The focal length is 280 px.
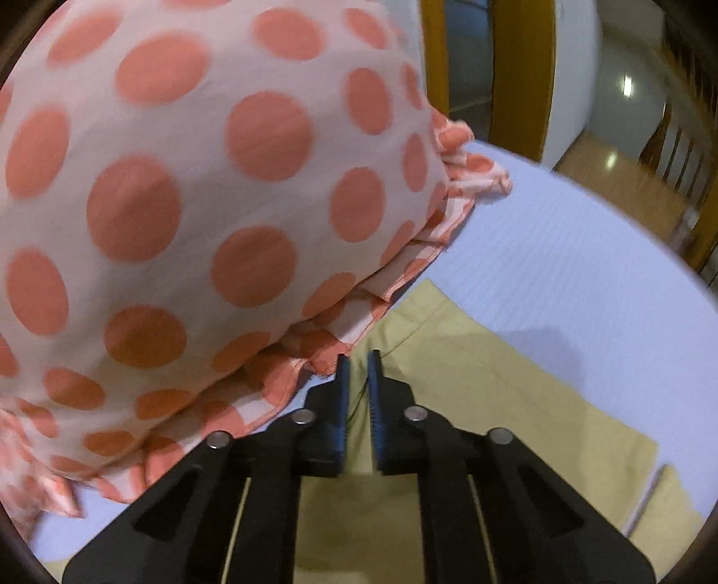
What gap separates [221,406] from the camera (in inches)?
3.61

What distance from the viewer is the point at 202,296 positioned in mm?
67

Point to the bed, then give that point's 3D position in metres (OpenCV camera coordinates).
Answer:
(560, 251), at (0.110, -0.023, 0.121)

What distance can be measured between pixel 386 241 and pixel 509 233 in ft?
0.25

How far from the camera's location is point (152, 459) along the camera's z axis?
0.248 feet

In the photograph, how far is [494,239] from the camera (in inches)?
5.15

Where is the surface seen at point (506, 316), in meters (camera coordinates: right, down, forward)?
(0.061, 0.010, 0.104)

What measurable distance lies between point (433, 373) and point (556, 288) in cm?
7.4

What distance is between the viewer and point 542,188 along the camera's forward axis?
0.530 ft

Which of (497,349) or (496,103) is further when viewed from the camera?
(496,103)

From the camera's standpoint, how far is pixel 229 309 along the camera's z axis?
0.244 feet

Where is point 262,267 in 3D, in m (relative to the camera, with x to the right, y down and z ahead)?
(-0.027, -0.007, 0.075)

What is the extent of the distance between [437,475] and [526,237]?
130 mm

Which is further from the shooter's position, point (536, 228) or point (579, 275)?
point (536, 228)

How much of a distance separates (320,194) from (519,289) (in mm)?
92

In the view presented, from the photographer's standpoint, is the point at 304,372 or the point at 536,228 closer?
the point at 304,372

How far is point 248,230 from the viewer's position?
6.7cm

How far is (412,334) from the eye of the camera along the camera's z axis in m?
0.10
